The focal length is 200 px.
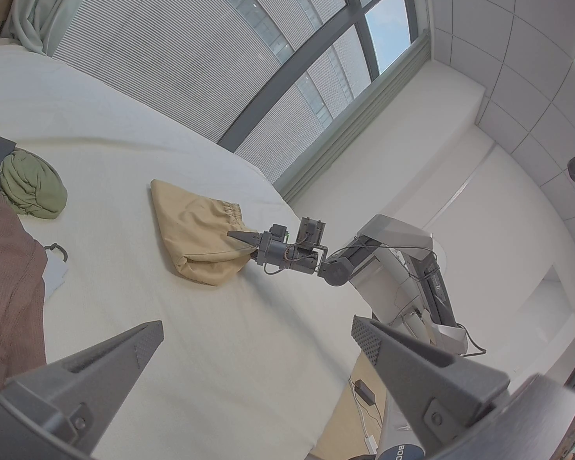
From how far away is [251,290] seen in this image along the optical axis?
1.522ft

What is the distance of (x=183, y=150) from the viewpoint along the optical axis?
0.737 meters

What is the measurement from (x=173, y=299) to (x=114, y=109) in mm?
751

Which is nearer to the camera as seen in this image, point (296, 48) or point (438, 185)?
point (296, 48)

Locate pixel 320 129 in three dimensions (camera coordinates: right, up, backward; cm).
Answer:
(36.5, 103.4, -198.0)

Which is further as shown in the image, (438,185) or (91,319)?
(438,185)

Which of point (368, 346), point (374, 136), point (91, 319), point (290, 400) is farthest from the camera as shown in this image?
point (374, 136)

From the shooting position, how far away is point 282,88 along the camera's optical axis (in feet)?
4.302

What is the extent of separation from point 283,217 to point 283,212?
0.106 meters

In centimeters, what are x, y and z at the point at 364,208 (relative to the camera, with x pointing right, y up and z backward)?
(82.0, 22.0, -210.5)

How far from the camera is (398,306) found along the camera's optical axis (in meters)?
2.484

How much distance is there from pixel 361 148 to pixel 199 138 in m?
1.764

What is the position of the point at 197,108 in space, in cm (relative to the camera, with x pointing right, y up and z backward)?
(-59.2, 83.5, -115.2)

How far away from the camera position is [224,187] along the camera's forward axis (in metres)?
0.788

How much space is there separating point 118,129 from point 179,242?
472 mm

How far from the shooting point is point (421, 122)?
1875mm

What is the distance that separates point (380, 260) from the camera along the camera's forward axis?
2343mm

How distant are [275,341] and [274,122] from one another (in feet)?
5.345

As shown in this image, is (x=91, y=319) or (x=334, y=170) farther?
(x=334, y=170)

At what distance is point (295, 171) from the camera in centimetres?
202.4

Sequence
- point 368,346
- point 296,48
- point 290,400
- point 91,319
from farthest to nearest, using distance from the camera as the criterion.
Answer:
point 296,48 > point 290,400 > point 91,319 > point 368,346

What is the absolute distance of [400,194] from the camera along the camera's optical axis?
2.044m

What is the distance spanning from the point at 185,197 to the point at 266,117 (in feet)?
4.284
